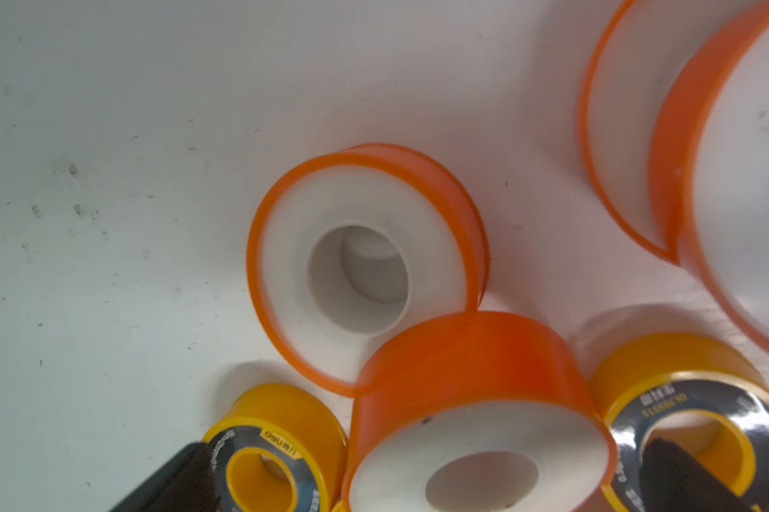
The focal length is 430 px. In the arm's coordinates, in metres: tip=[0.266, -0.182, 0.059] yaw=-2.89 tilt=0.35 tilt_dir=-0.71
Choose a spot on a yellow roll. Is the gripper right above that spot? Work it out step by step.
Yellow roll: pixel (279, 438)
Where the gripper would land: (447, 443)
Gap right in the picture ≈ -0.065 m
Gap up in the picture ≈ -0.030 m
Picture right, in the arm's axes = (cos(yaw), sin(yaw)) = (cos(-2.89), sin(-2.89)) = (-0.969, -0.249)
Picture up, in the arm's axes = (-sin(yaw), cos(yaw)) = (0.249, -0.969)
Move = gap right × picture right + gap up × picture up = -0.065 × (-0.969, -0.249) + (-0.030) × (0.249, -0.969) = (0.056, 0.045) m
Goal = tip + move = (0.266, -0.182) + (0.056, 0.045) = (0.322, -0.137) m
Distance to move = √(0.056² + 0.045²) = 0.072 m
Lined up (within 0.02 m)? 0.072 ≥ 0.02, so no
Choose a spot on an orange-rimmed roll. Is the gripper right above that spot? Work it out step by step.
Orange-rimmed roll: pixel (368, 252)
Where the gripper would land: (447, 443)
Gap right in the picture ≈ -0.037 m
Gap up in the picture ≈ 0.030 m
Picture right, in the arm's axes = (cos(yaw), sin(yaw)) = (cos(-2.89), sin(-2.89)) = (-0.969, -0.249)
Picture up, in the arm's axes = (-sin(yaw), cos(yaw)) = (0.249, -0.969)
Move = gap right × picture right + gap up × picture up = -0.037 × (-0.969, -0.249) + 0.030 × (0.249, -0.969) = (0.043, -0.020) m
Goal = tip + move = (0.266, -0.182) + (0.043, -0.020) = (0.309, -0.202) m
Distance to move = √(0.043² + (-0.020)²) = 0.047 m
Lined up (within 0.02 m)? 0.047 ≥ 0.02, so no
